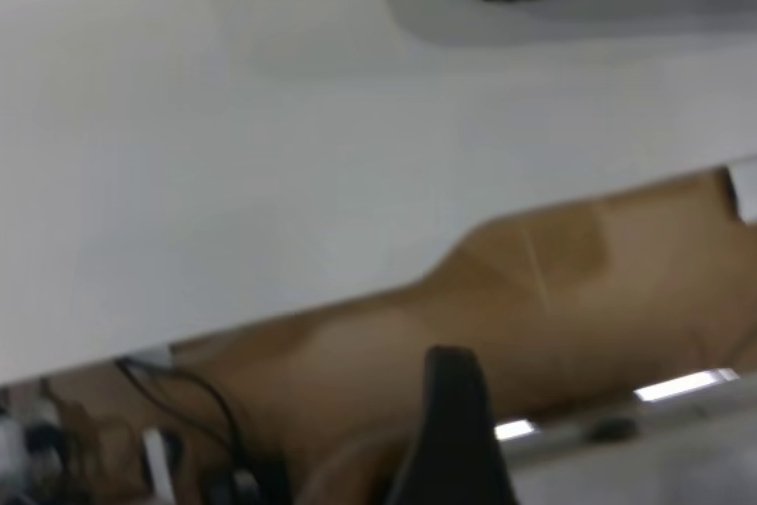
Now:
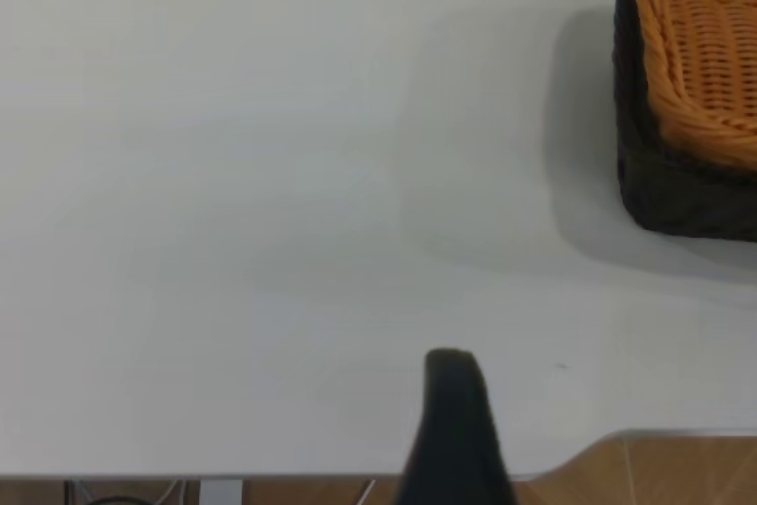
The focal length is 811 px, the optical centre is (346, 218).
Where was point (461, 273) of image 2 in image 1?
[302, 92]
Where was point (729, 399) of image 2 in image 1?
[583, 162]
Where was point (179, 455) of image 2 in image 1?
[52, 352]
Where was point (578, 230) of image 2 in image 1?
[416, 16]
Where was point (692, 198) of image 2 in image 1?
out of view
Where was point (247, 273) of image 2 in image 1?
[69, 144]
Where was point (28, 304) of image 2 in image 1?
out of view
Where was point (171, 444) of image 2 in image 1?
[40, 344]
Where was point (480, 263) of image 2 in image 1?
[320, 77]
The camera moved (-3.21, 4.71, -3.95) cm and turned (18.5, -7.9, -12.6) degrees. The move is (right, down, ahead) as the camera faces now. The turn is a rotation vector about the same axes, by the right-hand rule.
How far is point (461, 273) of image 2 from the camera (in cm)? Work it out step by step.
Same point in image 1: (302, 92)
Lens distortion: small
Without the rotation = (302, 92) rotated by (-18.5, 7.9, 12.6) degrees = (414, 360)
Shift in y = 360 - 273 = 87 px
Pixels from centre = 360 - 218 = 142 px
Depth = (focal length × move down - pixels from centre × move ahead) / shift = (811 × 4.71 - 142 × (-3.95)) / 87 = (3819.81 - (-560.9)) / 87 = 4380.71 / 87 = 50.4 cm
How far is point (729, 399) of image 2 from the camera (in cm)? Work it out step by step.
Same point in image 1: (583, 162)
Lens distortion: small
Without the rotation = (583, 162) rotated by (-18.5, 7.9, 12.6) degrees = (700, 504)
Shift in y = 504 - 399 = 105 px
Pixels from centre = 504 - 218 = 286 px
Depth = (focal length × move down - pixels from centre × move ahead) / shift = (811 × 4.71 - 286 × (-3.95)) / 105 = (3819.81 - (-1129.7)) / 105 = 4949.51 / 105 = 47.1 cm
